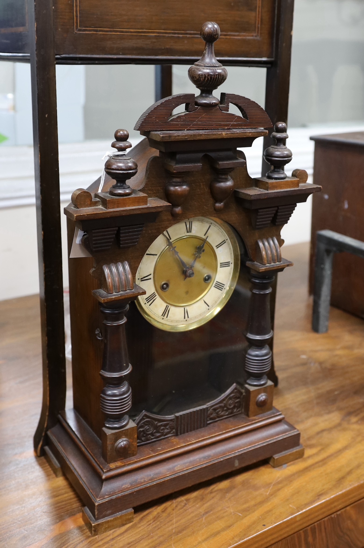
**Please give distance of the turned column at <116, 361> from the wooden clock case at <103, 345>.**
2.3 cm

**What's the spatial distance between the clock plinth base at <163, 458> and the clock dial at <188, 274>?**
21.2 cm

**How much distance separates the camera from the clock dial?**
103.4 cm

